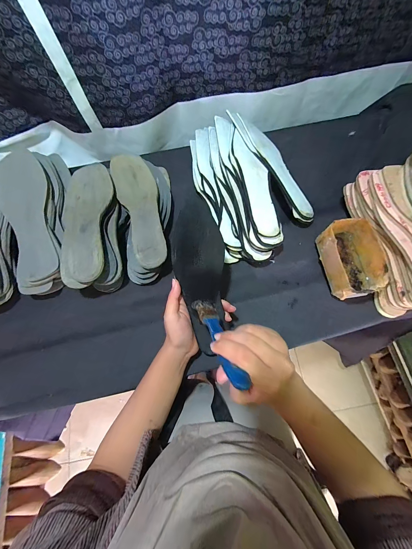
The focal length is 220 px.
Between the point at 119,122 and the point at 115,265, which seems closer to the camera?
the point at 115,265

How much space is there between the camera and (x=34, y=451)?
0.851 m

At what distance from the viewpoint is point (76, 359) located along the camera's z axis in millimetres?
428

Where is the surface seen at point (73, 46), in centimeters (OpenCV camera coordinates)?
(-25.5, -43.8, 43.1)

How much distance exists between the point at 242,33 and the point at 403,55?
507 mm

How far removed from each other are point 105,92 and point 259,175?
15.94 inches

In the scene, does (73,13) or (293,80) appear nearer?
(73,13)

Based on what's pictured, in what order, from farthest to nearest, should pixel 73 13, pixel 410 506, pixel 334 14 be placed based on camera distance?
pixel 334 14
pixel 73 13
pixel 410 506

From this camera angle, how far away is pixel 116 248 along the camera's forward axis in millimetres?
392

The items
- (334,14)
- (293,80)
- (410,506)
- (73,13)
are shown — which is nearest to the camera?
(410,506)

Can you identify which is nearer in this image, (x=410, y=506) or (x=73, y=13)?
(x=410, y=506)

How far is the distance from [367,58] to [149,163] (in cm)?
68.9

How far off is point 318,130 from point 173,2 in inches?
15.54

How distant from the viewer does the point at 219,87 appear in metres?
0.598

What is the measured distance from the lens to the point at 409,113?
0.538 meters

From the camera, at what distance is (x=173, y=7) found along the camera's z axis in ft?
1.437

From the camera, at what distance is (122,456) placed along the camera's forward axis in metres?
0.308

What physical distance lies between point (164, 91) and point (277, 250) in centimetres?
49.7

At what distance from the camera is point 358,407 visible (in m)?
1.161

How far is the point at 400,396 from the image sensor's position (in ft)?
2.522

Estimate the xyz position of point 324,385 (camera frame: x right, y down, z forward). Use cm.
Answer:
(65.1, 60.7, 122.6)

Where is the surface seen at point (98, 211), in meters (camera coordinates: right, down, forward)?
(-0.189, -0.111, 0.393)

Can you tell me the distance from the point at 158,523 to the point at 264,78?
33.02 inches
